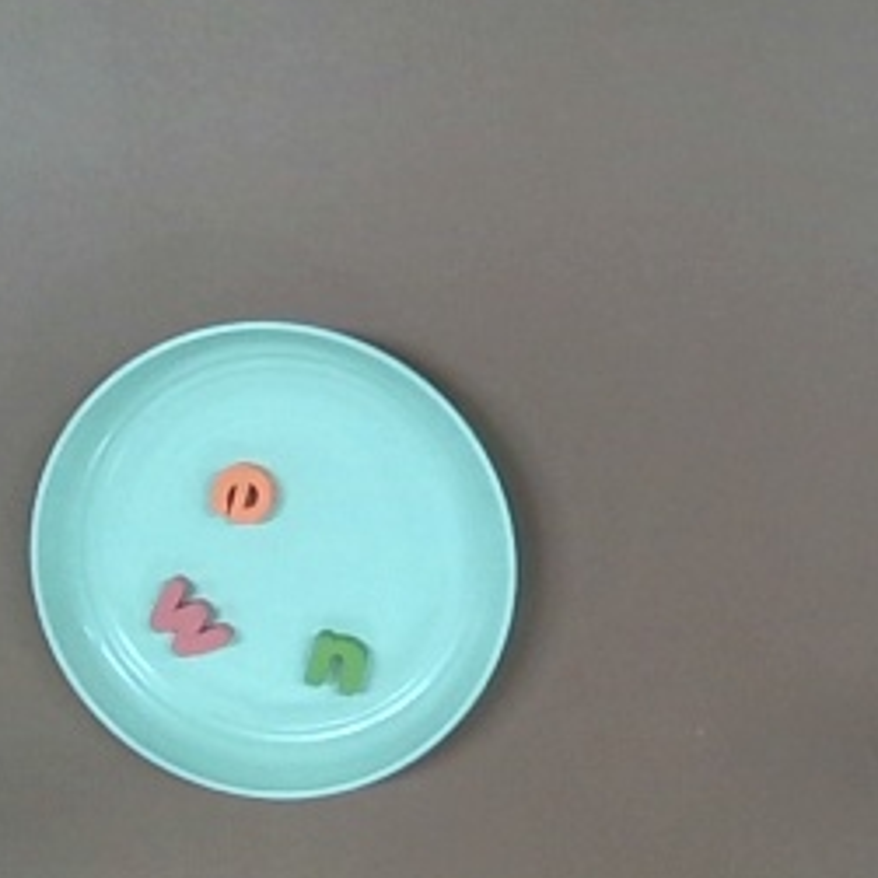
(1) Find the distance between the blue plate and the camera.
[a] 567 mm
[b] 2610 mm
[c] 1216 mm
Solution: a
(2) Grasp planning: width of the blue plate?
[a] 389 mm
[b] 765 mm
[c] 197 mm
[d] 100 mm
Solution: c
